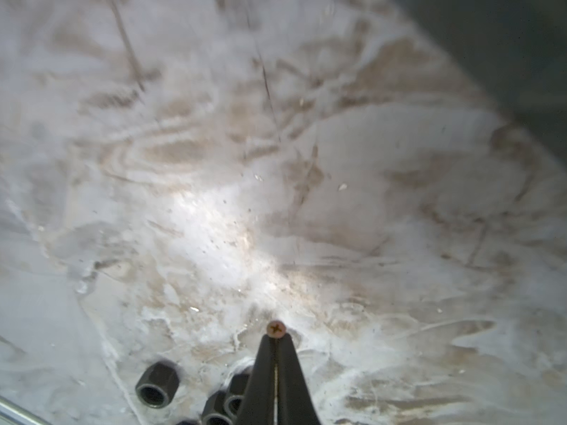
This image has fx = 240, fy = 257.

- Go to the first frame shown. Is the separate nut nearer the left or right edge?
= left
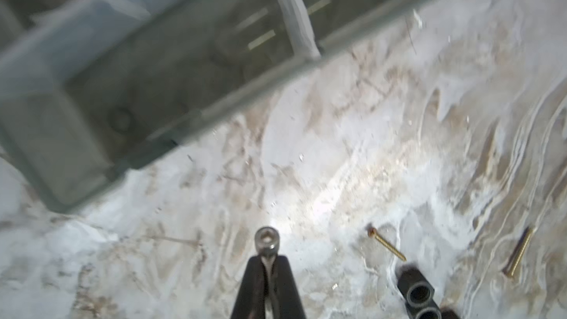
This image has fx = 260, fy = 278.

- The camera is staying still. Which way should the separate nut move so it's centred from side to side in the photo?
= left
